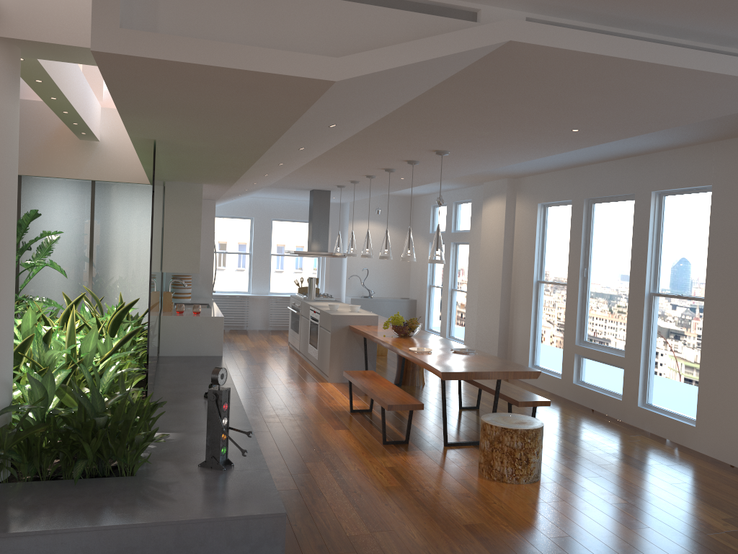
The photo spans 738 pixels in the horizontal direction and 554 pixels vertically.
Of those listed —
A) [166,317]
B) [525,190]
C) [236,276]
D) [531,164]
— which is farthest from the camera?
[236,276]

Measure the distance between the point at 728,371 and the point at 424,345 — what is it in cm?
267

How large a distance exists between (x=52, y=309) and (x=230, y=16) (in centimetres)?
583

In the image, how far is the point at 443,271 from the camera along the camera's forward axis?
1106 centimetres

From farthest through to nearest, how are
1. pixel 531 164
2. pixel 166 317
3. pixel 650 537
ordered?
pixel 531 164, pixel 166 317, pixel 650 537

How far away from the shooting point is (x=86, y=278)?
7.33 m

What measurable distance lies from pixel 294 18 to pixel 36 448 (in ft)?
8.07

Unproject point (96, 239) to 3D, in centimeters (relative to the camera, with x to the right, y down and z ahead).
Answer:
(-312, -43, 733)

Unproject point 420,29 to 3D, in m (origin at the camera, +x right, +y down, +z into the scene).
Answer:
(0.22, -1.04, 2.69)

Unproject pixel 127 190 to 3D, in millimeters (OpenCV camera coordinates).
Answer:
(-2799, -997, 7399)

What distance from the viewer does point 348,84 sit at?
103 inches

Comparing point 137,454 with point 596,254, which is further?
point 596,254

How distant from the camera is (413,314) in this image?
12.2 meters

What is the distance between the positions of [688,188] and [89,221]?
20.7 ft

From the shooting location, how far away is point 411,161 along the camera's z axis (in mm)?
6267

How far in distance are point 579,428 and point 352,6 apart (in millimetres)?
4905

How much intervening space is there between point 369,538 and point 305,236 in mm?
9410

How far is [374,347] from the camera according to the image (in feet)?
25.9

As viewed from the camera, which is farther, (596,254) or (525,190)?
(525,190)

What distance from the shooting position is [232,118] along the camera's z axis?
329cm

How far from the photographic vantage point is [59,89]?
4.73 metres

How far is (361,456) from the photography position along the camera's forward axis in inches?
199

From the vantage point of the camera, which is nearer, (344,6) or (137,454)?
(344,6)
